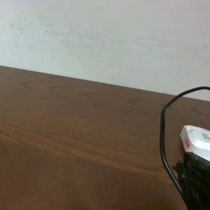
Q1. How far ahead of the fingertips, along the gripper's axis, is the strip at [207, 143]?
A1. 185 mm

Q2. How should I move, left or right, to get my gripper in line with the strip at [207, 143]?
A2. right

